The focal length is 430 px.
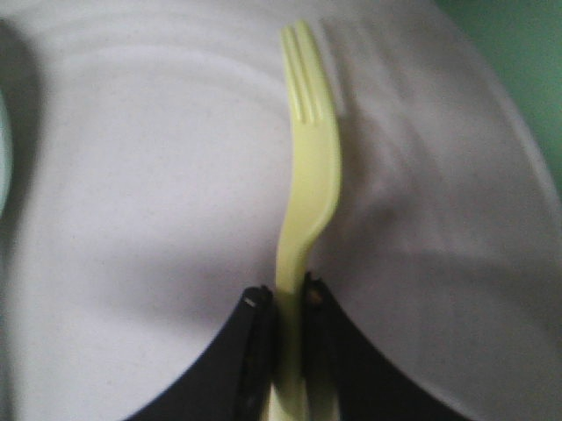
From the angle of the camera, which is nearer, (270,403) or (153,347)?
(270,403)

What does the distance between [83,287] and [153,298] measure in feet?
0.07

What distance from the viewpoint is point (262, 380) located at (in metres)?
0.09

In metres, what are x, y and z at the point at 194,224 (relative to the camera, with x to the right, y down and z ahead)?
(-0.026, 0.007, 0.132)

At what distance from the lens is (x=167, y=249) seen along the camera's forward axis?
134 mm

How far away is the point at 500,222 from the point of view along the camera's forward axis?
0.12 m

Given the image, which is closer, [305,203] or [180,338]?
[305,203]

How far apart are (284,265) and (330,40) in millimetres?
63

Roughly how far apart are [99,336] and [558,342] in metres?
0.14

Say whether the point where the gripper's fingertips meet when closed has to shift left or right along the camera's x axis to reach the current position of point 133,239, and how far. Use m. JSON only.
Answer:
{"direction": "left", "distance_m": 0.048}

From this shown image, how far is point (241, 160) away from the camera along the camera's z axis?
0.13 m

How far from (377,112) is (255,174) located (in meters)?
0.04

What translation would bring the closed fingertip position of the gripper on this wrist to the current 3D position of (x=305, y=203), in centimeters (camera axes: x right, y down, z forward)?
(0.4, -3.1, 0.1)

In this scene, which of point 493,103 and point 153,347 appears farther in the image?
point 153,347

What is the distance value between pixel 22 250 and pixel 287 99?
0.317 ft

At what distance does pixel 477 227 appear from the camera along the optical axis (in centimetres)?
12.3

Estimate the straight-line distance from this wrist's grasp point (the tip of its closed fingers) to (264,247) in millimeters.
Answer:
24

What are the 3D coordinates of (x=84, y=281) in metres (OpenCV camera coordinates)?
(-0.061, 0.026, 0.138)

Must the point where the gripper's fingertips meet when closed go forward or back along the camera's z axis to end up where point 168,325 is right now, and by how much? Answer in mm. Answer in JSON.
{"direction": "forward", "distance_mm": 21}

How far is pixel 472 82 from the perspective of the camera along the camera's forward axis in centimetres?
11.7

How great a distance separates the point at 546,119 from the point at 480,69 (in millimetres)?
22

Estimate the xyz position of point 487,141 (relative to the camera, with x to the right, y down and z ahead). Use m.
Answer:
(0.057, -0.016, 0.119)

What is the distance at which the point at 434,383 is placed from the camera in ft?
0.43

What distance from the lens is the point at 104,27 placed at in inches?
4.95

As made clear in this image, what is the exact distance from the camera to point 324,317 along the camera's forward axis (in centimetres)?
9.3
